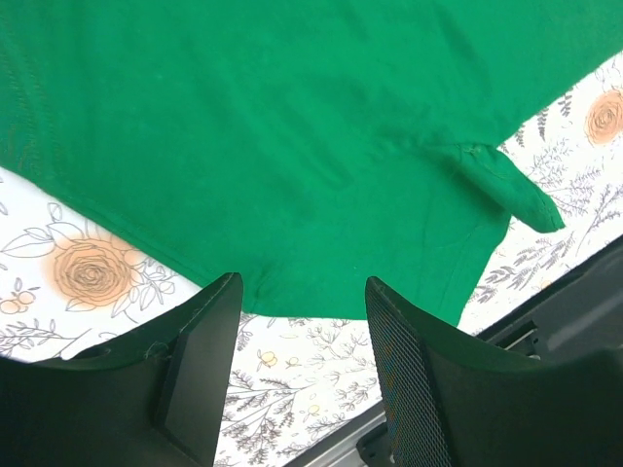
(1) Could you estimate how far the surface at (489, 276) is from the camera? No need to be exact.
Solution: Looks like 303 mm.
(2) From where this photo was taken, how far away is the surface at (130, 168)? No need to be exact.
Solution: The surface at (130, 168) sits about 201 mm away.
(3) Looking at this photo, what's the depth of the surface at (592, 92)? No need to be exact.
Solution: The surface at (592, 92) sits about 265 mm away.
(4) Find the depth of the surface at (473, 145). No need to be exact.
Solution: Around 235 mm.
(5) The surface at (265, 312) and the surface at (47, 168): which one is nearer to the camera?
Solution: That's the surface at (47, 168).
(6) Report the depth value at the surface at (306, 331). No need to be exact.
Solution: It's 274 mm away.
